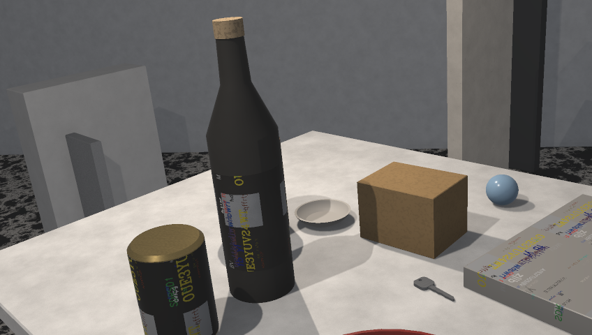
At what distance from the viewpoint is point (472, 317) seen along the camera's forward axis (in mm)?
592

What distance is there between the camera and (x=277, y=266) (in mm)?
645

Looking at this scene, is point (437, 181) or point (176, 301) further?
point (437, 181)

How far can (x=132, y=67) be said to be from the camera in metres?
2.850

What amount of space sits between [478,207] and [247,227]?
1.199ft

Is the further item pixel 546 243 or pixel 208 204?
pixel 208 204

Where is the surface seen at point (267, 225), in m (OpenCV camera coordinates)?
(-0.030, 0.061, 0.625)

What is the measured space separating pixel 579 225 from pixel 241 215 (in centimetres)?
39.6

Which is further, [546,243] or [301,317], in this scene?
[546,243]

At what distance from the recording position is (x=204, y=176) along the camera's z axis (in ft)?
3.437

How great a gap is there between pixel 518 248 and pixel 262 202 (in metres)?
0.289

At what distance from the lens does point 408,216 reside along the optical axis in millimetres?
710

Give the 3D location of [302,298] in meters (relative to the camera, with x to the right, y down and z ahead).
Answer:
(0.007, 0.144, 0.653)

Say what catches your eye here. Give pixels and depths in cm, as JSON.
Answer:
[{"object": "bottle", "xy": [248, 177], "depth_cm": 60.2}, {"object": "bowl", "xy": [322, 212], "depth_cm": 84.8}, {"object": "ball", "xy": [502, 190], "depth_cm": 80.0}, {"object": "key", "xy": [429, 285], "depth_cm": 64.7}]

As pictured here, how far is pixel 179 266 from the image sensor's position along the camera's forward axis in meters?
0.546

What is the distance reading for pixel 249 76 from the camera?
1.969ft

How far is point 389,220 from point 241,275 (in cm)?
20.1

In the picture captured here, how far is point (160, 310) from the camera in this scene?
0.558 m
